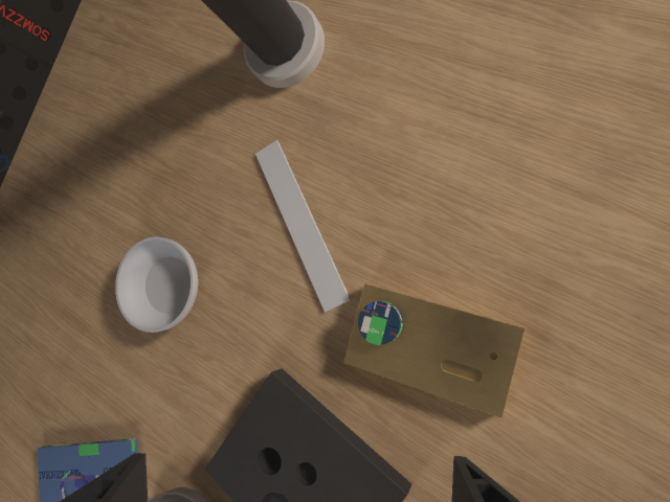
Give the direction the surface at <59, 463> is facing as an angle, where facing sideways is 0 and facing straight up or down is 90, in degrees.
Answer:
90
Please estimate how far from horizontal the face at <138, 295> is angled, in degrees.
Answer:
37
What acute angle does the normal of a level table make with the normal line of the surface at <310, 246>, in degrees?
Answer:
0
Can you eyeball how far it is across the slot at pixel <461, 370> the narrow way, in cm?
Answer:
1
